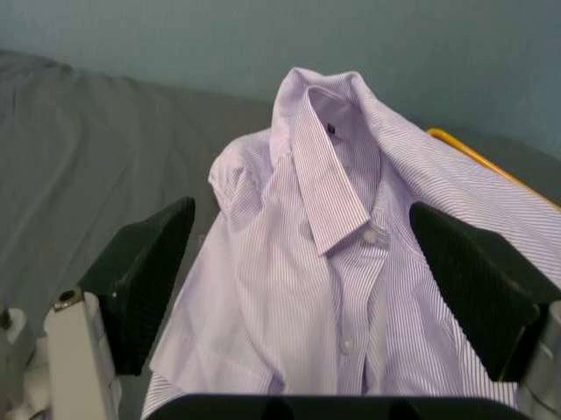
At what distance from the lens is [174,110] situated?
0.47 meters

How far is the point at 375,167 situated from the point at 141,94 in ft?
1.34

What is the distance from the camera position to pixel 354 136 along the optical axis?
1.090ft

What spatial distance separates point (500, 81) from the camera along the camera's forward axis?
0.51m

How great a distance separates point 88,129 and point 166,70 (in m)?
0.18

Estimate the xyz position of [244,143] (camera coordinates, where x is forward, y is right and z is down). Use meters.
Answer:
(0.329, -0.039, -0.059)

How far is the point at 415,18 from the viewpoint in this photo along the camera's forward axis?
470 millimetres

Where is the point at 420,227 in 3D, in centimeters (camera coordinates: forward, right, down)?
(12.1, 6.0, 0.5)

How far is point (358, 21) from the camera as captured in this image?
1.573ft

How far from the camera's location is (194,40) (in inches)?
20.27

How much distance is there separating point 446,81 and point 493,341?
53.9 centimetres

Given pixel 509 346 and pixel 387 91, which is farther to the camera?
pixel 387 91

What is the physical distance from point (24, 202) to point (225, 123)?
270 millimetres

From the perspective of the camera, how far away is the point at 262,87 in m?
0.55

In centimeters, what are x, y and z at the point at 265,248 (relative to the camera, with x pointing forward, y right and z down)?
(25.2, -1.2, 2.4)

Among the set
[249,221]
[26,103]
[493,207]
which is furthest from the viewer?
[26,103]

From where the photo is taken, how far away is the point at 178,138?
42.6 cm

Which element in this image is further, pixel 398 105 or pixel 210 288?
pixel 398 105

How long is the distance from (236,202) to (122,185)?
0.17 meters

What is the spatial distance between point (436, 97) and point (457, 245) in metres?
0.52

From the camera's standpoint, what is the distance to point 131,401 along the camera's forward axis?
223 mm

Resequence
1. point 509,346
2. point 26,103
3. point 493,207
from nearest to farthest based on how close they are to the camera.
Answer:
point 509,346, point 493,207, point 26,103

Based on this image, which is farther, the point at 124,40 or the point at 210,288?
the point at 124,40
